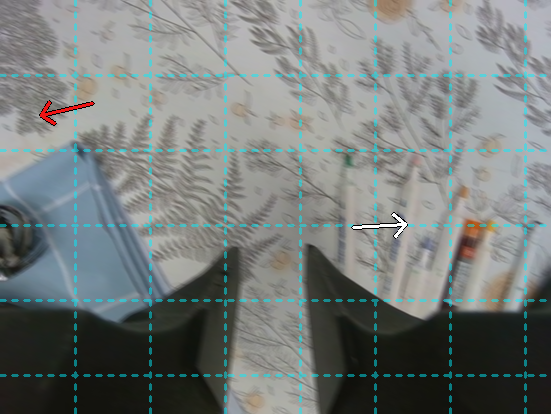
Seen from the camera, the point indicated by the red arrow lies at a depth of 23.8 centimetres.
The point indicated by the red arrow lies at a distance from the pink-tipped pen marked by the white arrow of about 26.7 centimetres.
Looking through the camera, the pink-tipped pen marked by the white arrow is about 23.0 centimetres away.
